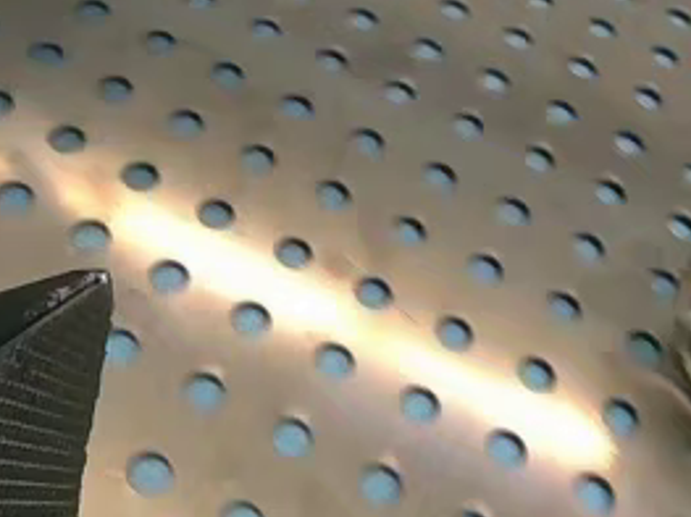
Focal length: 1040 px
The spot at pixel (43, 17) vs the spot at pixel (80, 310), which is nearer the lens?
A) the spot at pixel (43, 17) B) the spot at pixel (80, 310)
B

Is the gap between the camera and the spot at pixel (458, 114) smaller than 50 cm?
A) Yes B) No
A

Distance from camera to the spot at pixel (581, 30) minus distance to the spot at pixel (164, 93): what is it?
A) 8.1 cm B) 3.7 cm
B

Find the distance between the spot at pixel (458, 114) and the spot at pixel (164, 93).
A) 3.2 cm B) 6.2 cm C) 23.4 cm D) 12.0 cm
B

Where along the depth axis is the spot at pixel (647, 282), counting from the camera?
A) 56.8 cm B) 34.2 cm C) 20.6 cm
C

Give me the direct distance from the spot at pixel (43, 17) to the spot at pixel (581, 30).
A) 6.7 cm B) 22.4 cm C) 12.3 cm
C

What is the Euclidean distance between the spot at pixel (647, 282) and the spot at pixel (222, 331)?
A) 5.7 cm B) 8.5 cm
B

